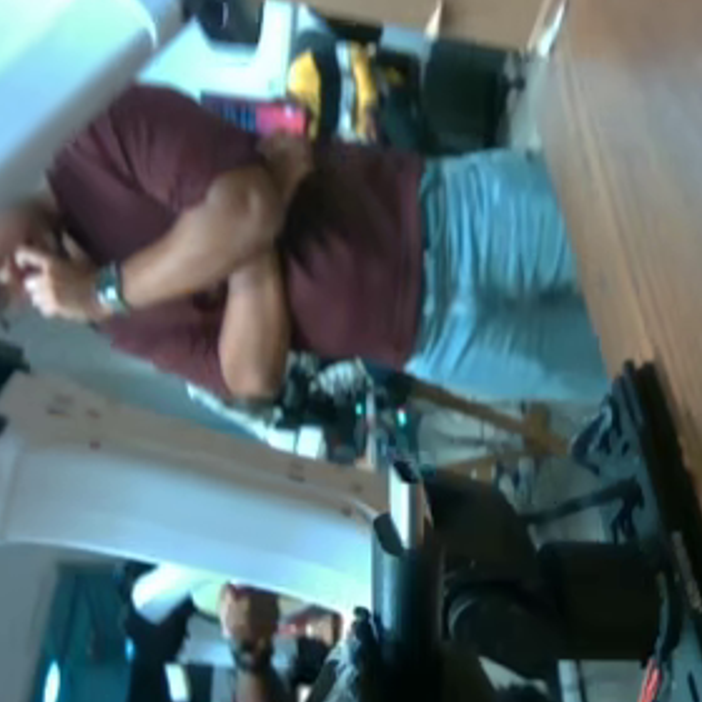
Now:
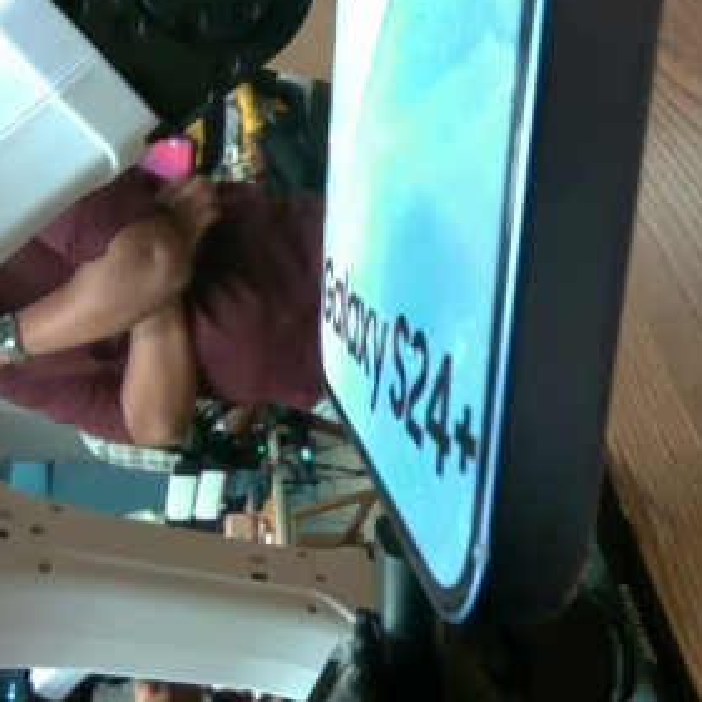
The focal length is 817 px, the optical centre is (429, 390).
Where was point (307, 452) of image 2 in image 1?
[403, 415]
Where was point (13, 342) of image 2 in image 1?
[115, 291]
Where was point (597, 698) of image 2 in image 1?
[641, 644]
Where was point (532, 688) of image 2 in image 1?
[569, 624]
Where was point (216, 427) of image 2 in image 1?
[315, 385]
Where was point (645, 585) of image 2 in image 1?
[701, 536]
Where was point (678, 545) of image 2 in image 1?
out of view
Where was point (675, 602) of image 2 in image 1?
out of view
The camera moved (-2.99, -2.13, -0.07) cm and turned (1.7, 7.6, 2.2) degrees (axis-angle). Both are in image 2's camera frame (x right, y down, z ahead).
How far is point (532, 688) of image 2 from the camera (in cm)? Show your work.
In image 1: (569, 624)
Lens distortion: small
With the camera's turn undone = (569, 624) rotated by (-1.7, -7.6, -2.2) degrees = (469, 643)
Parallax in x = 469 - 532 = -63 px
Pixels from centre = 469 - 429 = 40 px
Depth = (focal length * move right - pixels from centre * move ahead) / parallax = (817 * (-2.99) - 40 * (-0.07)) / (-63) = (-2442.83 - (-2.8)) / (-63) = -2440.03 / (-63) = 38.7 cm
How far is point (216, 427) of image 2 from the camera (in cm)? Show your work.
In image 1: (315, 385)
Lens distortion: small
With the camera's turn undone = (315, 385) rotated by (-1.7, -7.6, -2.2) degrees = (202, 416)
Parallax in x = 202 - 216 = -14 px
Pixels from centre = 202 - 429 = -227 px
Depth = (focal length * move right - pixels from centre * move ahead) / parallax = (817 * (-2.99) - (-227) * (-0.07)) / (-14) = (-2442.83 - 15.89) / (-14) = -2458.72 / (-14) = 175.6 cm
